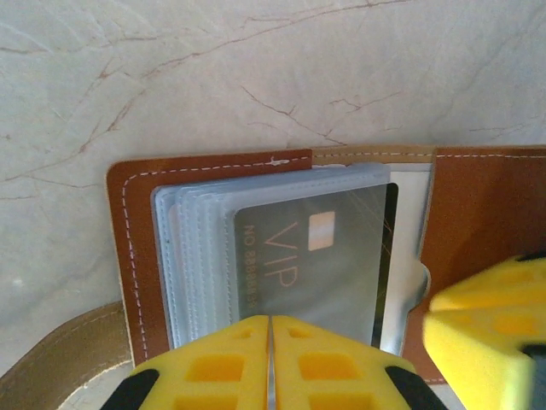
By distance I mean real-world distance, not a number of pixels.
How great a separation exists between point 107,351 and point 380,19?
0.128 metres

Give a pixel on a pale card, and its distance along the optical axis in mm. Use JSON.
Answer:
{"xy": [409, 257], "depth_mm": 123}

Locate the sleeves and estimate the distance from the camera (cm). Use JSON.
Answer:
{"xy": [220, 278], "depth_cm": 8.7}

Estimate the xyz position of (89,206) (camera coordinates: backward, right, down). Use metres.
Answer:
(-0.087, -0.047, 0.000)

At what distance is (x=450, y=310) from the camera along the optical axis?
114mm

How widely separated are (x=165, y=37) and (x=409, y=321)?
128 millimetres

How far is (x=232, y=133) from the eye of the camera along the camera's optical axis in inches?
3.72

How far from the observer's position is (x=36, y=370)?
0.299ft

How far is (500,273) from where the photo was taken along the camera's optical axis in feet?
0.401

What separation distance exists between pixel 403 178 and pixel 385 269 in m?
0.032

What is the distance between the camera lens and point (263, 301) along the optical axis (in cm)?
9.3

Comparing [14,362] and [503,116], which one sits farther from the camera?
[503,116]

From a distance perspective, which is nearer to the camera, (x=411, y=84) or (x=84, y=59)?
(x=84, y=59)

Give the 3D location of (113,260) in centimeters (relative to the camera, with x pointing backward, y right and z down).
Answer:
(-9.4, -4.4, 1.5)

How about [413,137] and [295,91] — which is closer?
[295,91]

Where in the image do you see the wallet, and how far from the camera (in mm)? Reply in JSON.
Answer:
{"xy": [482, 214], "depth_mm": 122}

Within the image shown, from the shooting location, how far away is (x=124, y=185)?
0.281 ft

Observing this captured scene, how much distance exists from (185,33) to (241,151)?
33 millimetres

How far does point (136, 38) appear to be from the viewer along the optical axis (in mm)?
79

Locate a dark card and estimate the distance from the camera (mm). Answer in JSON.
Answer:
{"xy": [316, 257], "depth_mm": 98}

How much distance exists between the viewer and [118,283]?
0.096 meters
